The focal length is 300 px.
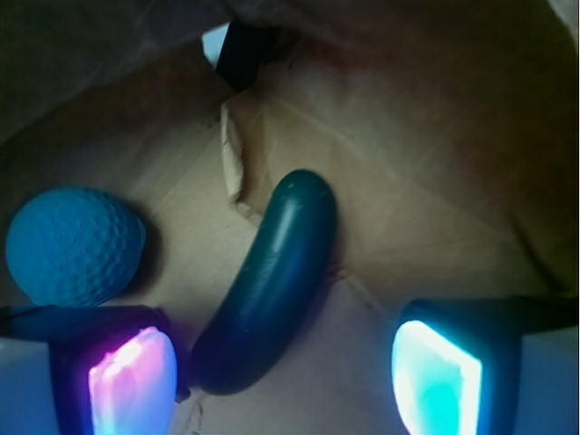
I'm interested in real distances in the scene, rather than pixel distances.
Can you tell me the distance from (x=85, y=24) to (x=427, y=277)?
0.410 feet

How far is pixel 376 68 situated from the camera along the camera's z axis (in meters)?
0.10

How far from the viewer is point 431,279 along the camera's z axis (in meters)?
0.10

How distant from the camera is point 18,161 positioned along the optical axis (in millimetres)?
91

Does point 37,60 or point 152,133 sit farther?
point 152,133

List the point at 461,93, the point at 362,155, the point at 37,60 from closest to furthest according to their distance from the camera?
the point at 37,60 < the point at 461,93 < the point at 362,155

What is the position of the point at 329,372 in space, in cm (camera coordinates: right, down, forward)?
(1.8, 5.1, 9.9)

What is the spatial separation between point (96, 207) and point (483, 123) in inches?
5.00

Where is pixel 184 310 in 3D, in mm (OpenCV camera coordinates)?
(-33, 32, 107)

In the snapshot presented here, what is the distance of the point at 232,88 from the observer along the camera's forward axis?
121mm

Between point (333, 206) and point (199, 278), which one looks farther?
point (199, 278)

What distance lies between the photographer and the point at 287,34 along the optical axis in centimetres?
10.5

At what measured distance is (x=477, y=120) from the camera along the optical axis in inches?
3.73

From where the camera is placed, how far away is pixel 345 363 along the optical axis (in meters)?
0.10

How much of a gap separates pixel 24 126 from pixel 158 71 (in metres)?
0.05

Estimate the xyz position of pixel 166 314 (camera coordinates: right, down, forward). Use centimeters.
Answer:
(-4.0, 3.4, 10.7)

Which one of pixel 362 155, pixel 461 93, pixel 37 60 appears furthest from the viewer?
pixel 362 155

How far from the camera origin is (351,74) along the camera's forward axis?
107 mm

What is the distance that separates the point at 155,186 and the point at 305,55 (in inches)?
2.98

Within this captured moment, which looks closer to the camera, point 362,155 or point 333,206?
point 333,206

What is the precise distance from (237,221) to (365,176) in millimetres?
52

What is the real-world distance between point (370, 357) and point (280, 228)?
57 millimetres

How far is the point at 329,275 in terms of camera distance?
0.11m
